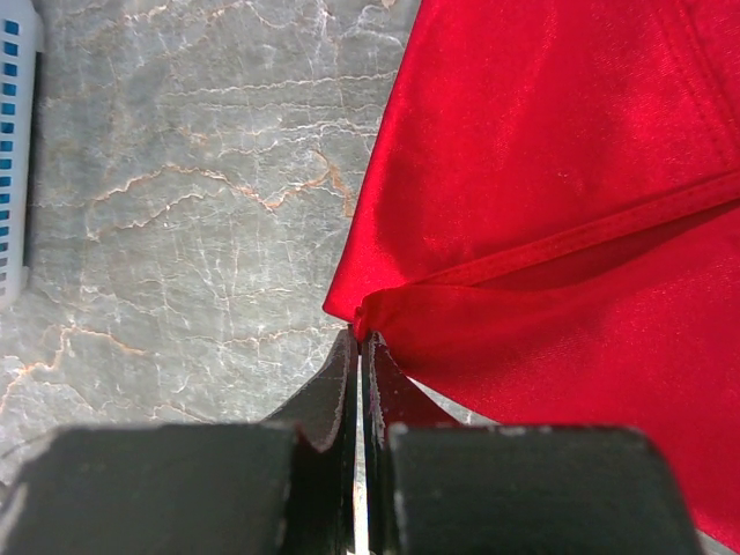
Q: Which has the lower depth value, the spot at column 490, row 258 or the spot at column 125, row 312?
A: The spot at column 490, row 258
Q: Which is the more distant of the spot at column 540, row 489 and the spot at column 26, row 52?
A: The spot at column 26, row 52
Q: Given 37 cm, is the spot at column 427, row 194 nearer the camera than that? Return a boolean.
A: True
